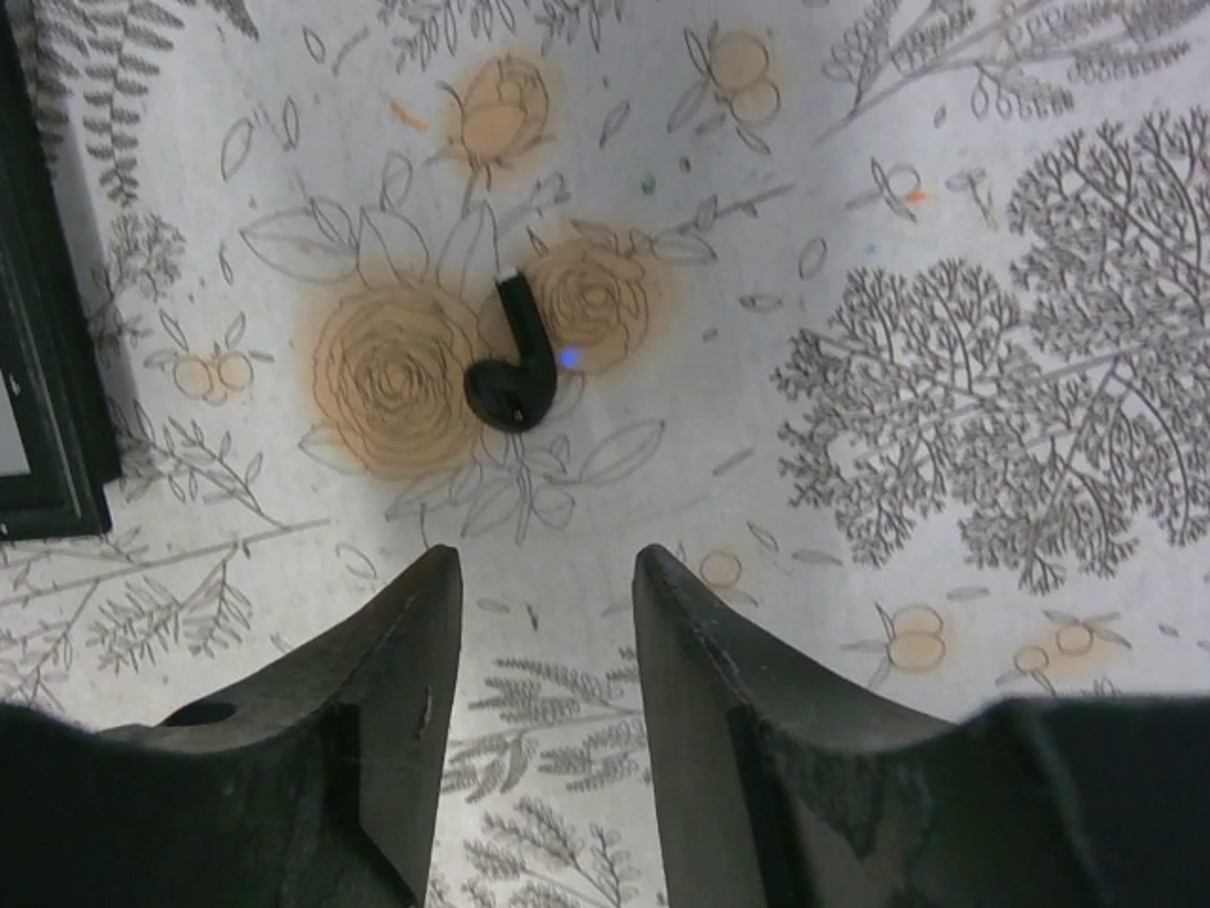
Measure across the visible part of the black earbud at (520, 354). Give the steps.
Actual span ≈ 2.5 cm
Edges: (495, 425), (538, 308)
Span in pixels = sqrt((538 - 495)^2 + (425 - 308)^2) = 125 px
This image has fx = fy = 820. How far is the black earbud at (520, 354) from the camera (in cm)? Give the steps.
Depth = focal length * actual span / span in pixels = 820 * 2.5 / 125 = 16.4 cm
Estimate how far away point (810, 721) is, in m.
0.071
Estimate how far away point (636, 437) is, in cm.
16.8
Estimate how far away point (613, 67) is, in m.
0.150
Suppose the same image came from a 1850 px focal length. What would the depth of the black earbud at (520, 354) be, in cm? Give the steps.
Depth = focal length * actual span / span in pixels = 1850 * 2.5 / 125 = 37.0 cm
